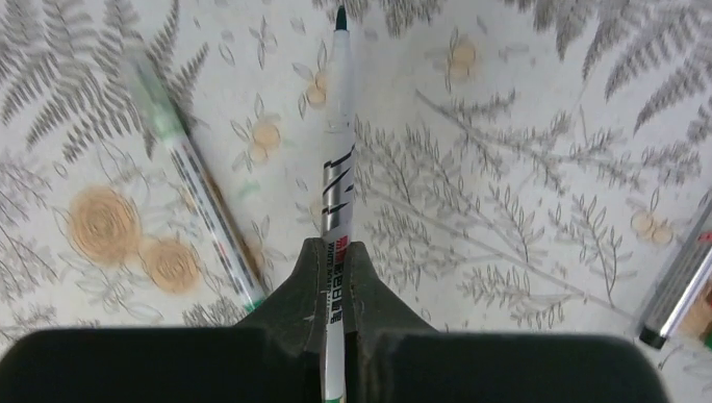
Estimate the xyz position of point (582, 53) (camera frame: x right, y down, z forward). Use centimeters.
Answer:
(9.4, -6.2, 18.9)

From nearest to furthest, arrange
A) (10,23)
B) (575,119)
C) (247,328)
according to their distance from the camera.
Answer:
(247,328)
(575,119)
(10,23)

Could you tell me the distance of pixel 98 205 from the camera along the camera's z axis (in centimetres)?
22.2

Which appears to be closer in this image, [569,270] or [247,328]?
[247,328]

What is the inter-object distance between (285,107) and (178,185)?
0.216ft

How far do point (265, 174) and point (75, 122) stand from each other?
0.10 m

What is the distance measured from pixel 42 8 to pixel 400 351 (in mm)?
258

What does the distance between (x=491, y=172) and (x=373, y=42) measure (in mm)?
77

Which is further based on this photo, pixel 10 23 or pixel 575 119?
pixel 10 23

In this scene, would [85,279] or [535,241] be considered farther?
[85,279]

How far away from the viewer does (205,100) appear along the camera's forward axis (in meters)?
0.21

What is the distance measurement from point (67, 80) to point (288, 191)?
0.12 meters

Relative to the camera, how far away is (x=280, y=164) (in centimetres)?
20.9

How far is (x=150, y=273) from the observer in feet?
0.74

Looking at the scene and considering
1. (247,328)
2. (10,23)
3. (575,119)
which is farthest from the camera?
(10,23)

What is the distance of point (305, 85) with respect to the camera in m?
0.20

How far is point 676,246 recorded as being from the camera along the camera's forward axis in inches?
7.74

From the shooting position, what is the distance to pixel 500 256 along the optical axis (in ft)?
0.67

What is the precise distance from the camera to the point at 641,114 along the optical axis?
19.0cm

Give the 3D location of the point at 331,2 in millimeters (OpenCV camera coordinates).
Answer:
(-11, -88, 197)

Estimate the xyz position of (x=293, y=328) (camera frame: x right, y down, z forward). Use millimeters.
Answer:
(-11, 22, 79)

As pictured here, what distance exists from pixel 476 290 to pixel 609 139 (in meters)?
0.09

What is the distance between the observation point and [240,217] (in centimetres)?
21.5
